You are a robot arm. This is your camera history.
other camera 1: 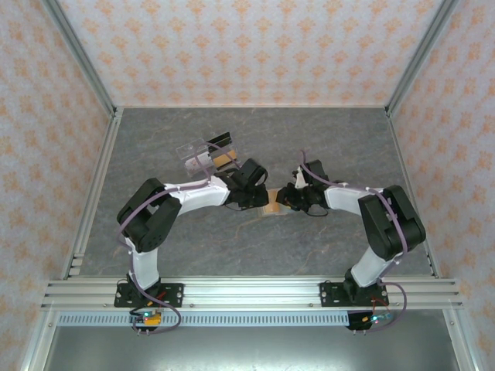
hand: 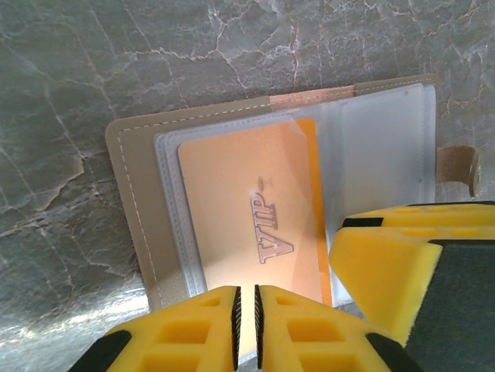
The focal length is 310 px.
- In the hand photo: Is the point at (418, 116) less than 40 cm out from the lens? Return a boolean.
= True
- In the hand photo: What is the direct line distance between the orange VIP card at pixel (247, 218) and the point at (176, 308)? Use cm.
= 5.0
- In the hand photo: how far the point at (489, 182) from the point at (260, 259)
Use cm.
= 18.5
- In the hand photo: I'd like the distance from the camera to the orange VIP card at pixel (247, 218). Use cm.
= 11.7
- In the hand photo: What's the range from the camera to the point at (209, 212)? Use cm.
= 11.0
